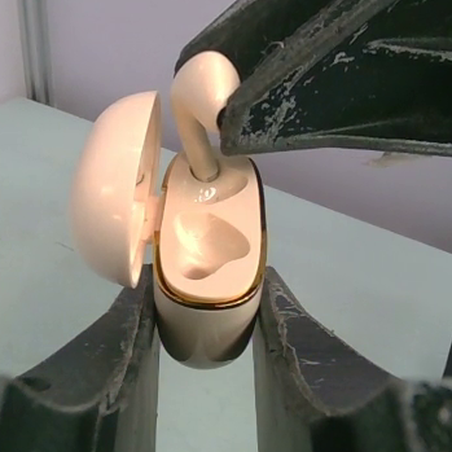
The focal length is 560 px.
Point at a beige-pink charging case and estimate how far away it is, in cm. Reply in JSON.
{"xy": [197, 216], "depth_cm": 11.8}
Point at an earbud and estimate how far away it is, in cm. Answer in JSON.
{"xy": [205, 80], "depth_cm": 11.5}
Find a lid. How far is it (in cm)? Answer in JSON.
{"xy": [114, 200], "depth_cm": 9.9}
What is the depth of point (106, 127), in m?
0.11
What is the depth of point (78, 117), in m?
0.90
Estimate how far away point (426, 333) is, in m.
0.54
